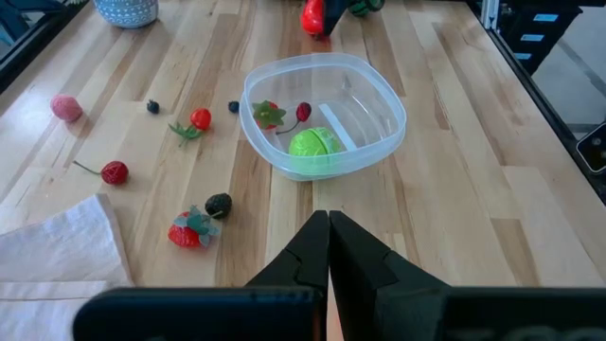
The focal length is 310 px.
Interpolating halfway from the green apple seen at (311, 147) toward the strawberry seen at (189, 230), is the new point to the right or left of where you started? -> Left.
If a horizontal line sweeps up the photo from its bottom edge, which would it touch first, the strawberry seen at (189, 230) or the green apple seen at (311, 147)? -> The strawberry.
After turning this image a quarter turn clockwise, is the green apple seen at (311, 147) above or below the strawberry seen at (189, 230)? -> Below.
